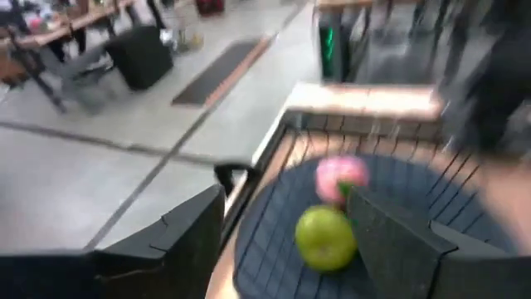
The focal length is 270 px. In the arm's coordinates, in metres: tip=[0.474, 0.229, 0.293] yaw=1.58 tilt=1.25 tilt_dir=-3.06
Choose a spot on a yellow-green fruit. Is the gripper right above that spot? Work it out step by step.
Yellow-green fruit: pixel (325, 240)
Where the gripper would land: below the picture
Gap right in the picture ≈ 0.015 m
Gap up in the picture ≈ 0.123 m
Picture right, in the arm's axes = (cos(yaw), sin(yaw)) = (cos(1.58), sin(1.58)) = (-0.009, 1.000)
Picture up, in the arm's axes = (-sin(yaw), cos(yaw)) = (-1.000, -0.009)
Move = gap right × picture right + gap up × picture up = 0.015 × (-0.009, 1.000) + 0.123 × (-1.000, -0.009) = (-0.123, 0.014) m
Target = tip + move = (0.474, 0.229) + (-0.123, 0.014) = (0.351, 0.243) m
Distance to move = √((-0.123)² + 0.014²) = 0.124 m
Lined up (within 0.02 m)? 0.124 ≥ 0.02, so no
